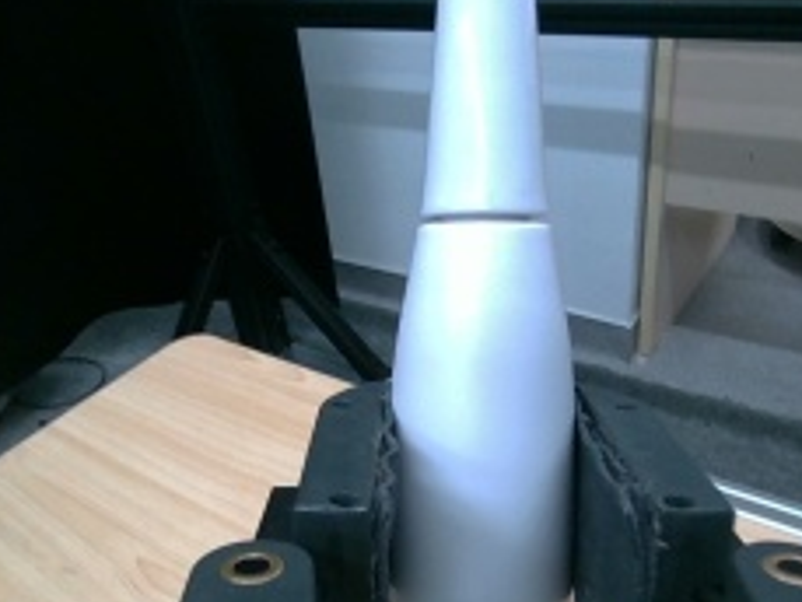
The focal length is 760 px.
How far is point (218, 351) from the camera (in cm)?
57.5
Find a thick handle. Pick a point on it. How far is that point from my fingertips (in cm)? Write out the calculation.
Where the fingertips would meet: at (472, 443), depth ≈ 11.2 cm
Thick handle: at (485, 505), depth ≈ 9.1 cm
Forward = object depth - fingertip depth = 9.1 - 11.2 = -2.1 cm
Right of the fingertips ≈ 0.0 cm
Down from the fingertips ≈ 0.6 cm
Distance = √(forward² + right² + down²) = √((-2.1)² + 0.0² + 0.6²) = 2.2 cm
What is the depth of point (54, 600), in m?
0.394
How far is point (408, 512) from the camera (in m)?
0.095
